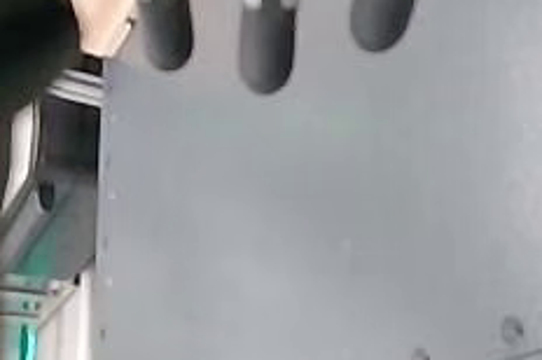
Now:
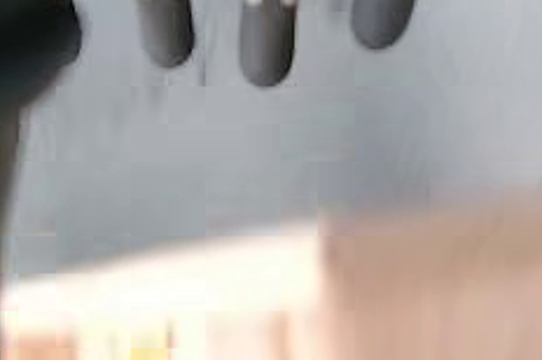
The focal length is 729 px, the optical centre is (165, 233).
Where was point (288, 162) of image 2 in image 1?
out of view
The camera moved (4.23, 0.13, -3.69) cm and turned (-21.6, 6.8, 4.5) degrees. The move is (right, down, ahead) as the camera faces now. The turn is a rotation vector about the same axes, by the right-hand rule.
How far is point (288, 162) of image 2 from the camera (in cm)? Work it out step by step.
Same point in image 1: out of view, so can't triangulate
Depth ≈ 28.2 cm
